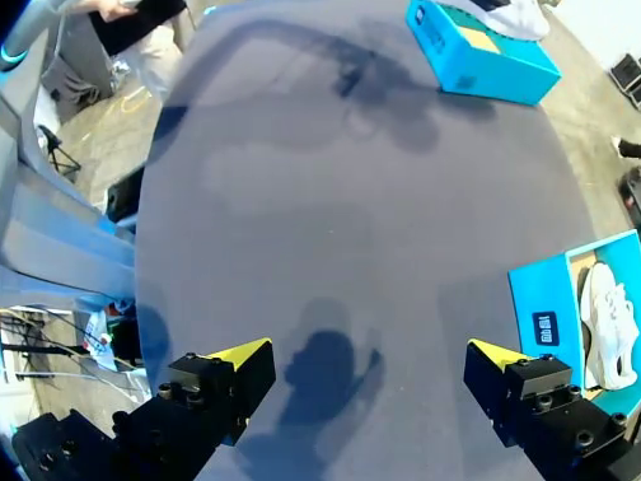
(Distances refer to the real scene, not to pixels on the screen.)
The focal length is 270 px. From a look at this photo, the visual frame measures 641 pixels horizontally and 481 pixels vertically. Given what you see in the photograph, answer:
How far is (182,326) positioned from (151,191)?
9.97 inches

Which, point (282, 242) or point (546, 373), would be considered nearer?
point (546, 373)

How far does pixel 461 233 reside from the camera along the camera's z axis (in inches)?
15.56

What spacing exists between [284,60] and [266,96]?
126 mm

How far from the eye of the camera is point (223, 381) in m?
0.073

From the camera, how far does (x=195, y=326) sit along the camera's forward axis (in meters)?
0.369

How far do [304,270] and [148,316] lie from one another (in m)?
0.287

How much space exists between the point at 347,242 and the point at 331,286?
2.78 inches

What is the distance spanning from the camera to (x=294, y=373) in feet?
1.145

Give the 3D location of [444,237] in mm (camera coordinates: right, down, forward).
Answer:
(196, -6, 394)

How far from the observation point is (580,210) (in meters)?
0.401

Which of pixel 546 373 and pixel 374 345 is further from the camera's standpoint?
pixel 374 345

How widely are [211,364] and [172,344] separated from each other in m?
0.372

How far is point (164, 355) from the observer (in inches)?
14.04

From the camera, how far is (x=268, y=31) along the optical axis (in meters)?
0.560

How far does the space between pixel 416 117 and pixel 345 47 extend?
0.893 feet

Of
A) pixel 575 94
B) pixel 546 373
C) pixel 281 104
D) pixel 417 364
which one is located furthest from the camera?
pixel 575 94

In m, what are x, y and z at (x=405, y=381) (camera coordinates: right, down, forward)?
(0.116, 0.207, 0.339)

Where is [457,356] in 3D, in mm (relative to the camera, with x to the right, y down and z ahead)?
(203, 181, 343)

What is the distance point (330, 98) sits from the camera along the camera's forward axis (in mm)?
475

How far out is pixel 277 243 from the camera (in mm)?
400

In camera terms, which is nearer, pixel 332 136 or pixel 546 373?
pixel 546 373

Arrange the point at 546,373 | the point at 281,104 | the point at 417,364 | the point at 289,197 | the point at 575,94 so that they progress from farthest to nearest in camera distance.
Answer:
the point at 575,94 > the point at 281,104 > the point at 289,197 > the point at 417,364 > the point at 546,373
